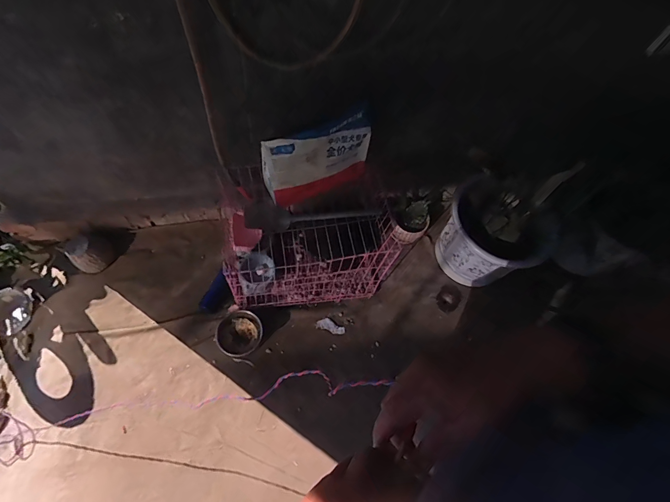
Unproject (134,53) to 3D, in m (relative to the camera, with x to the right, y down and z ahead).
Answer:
(-0.466, -0.460, 0.854)

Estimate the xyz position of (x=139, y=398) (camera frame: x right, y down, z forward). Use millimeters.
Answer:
(-647, 489, 1216)

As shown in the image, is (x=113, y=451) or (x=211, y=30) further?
(x=113, y=451)

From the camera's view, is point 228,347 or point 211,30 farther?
point 228,347

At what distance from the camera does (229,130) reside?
1.034 metres

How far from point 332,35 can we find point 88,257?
3.673ft

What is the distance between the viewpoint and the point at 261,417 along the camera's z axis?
1235 millimetres

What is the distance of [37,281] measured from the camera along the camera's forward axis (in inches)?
56.67

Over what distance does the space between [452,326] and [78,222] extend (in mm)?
1450

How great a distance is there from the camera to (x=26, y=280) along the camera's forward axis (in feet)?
4.713

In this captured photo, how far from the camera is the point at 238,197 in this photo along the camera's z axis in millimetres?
1304

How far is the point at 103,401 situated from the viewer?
121.1cm

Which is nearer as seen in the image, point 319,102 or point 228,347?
point 319,102

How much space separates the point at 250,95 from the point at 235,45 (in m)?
0.147

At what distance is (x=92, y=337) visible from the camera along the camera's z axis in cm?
129.9

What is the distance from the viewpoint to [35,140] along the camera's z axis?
3.409 ft

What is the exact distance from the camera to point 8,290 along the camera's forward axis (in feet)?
4.534

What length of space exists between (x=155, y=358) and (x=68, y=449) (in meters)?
0.351

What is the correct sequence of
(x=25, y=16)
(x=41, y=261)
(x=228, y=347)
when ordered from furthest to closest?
(x=41, y=261)
(x=228, y=347)
(x=25, y=16)

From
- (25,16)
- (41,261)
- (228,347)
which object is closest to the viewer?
(25,16)

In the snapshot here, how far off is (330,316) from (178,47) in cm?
94.2

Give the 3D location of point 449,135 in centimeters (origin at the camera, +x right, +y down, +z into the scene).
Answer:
(35.2, -35.6, 113.3)

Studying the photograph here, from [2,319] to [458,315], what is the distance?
1.722 meters
